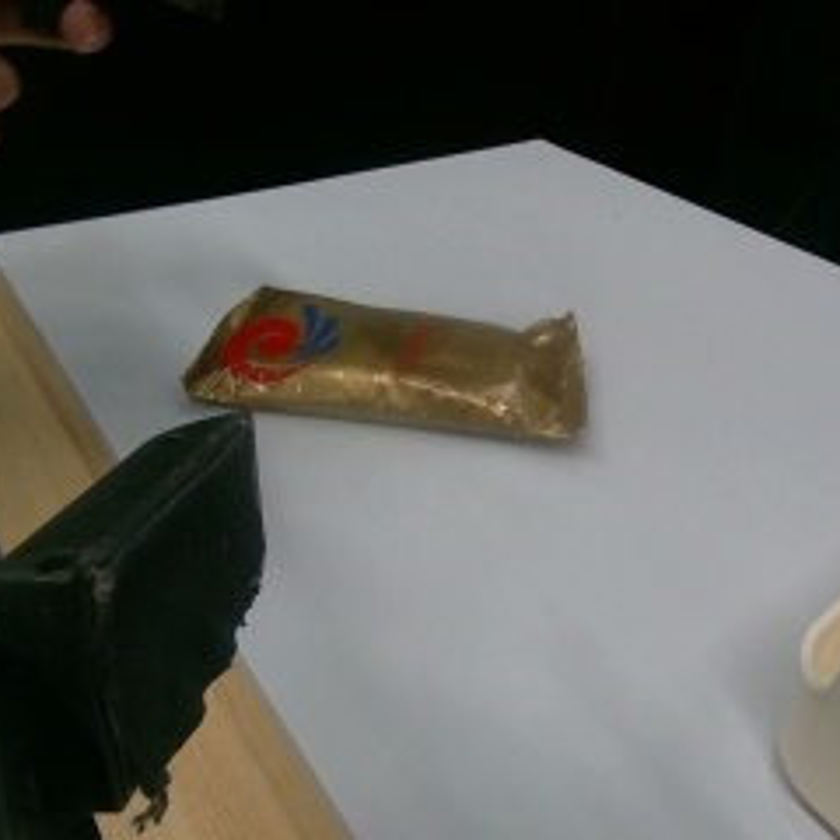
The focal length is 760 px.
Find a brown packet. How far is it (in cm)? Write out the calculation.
Pixel: (309, 355)
Endpoints: (207, 344), (584, 380)
Span in pixels = sqrt((584 - 207)**2 + (380 - 344)**2) = 379 px
Physical span ~ 19.2 cm
Depth = focal length * physical span / span in pixels = 760 * 19.2 / 379 = 38.5 cm
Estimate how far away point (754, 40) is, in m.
1.678
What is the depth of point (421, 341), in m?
0.390
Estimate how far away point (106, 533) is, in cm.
6.5
